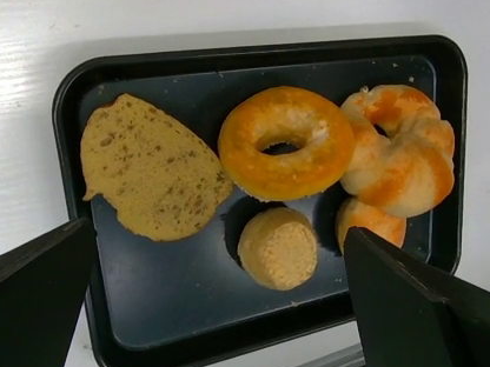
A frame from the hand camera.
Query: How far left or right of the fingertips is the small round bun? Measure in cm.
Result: right: 3.9cm
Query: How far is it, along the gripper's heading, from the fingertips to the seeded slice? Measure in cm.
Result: ~12.5cm
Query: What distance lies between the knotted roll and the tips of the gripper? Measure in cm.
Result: ~24.8cm
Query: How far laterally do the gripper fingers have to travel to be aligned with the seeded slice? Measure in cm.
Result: left: 5.0cm
